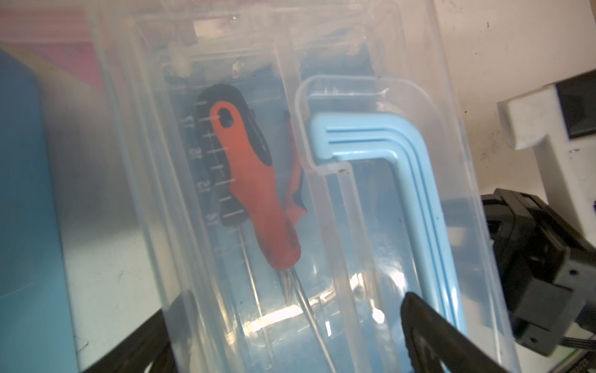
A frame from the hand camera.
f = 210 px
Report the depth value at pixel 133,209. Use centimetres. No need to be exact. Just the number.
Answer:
17
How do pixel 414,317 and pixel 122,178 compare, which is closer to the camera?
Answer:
pixel 414,317
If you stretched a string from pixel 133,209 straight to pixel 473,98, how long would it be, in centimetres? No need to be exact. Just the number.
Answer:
39
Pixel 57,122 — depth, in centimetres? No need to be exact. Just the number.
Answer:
16
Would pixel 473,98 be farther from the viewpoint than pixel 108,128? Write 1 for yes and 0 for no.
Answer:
1
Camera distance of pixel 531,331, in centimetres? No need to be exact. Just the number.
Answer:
14
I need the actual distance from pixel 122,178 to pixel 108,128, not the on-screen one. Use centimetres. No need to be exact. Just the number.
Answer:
4
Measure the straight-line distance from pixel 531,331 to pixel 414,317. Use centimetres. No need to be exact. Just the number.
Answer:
14
